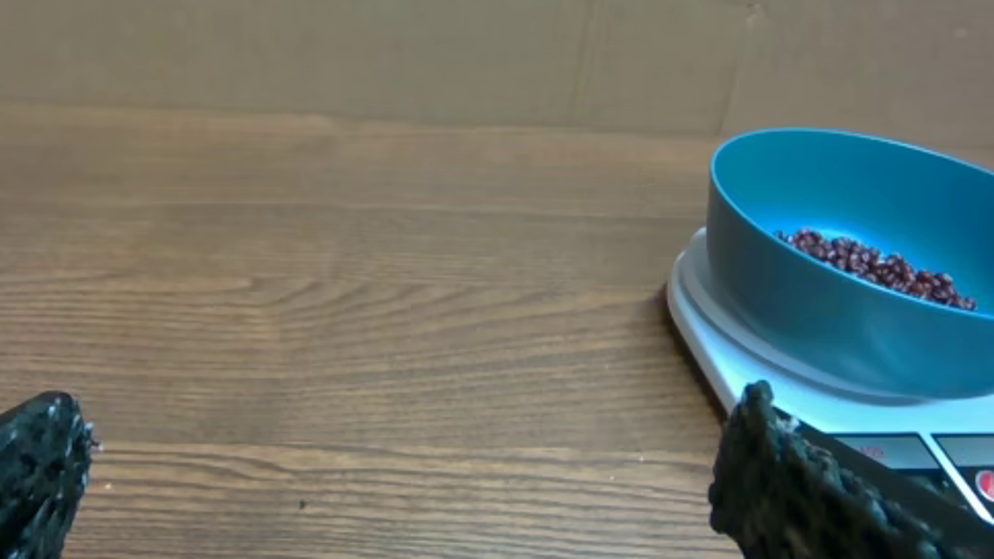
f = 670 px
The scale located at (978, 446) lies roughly 32.6 centimeters from the fingertips.
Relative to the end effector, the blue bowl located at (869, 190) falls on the right.
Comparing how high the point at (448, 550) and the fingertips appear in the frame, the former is lower.
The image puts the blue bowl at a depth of 38.1 centimeters.
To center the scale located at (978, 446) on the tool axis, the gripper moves 24.9 centimeters right and 15.5 centimeters down.
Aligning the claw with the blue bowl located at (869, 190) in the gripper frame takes 26.3 centimeters right and 9.3 centimeters down.
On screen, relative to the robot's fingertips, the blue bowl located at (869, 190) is higher.
